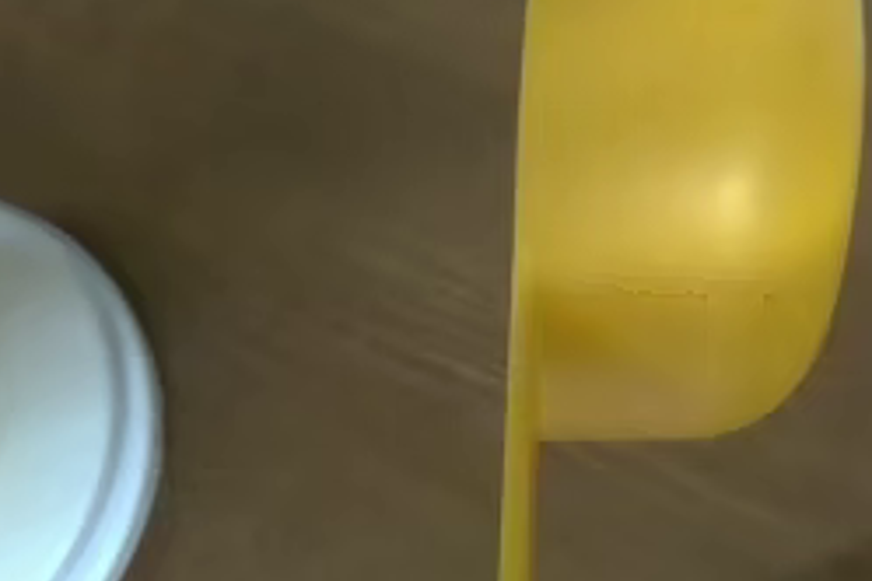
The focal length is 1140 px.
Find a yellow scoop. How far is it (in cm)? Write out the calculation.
Location: (691, 120)
Endpoints: (517, 238), (843, 253)
Size in the image = sqrt((843 - 517)^2 + (253 - 238)^2) = 326 px
Physical size ≈ 3.3 cm
Distance from the camera = focal length * physical size / size in the image = 1140 * 3.3 / 326 = 11.5 cm
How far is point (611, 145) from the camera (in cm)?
10.9
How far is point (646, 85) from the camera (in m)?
0.110
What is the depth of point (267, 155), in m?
0.365
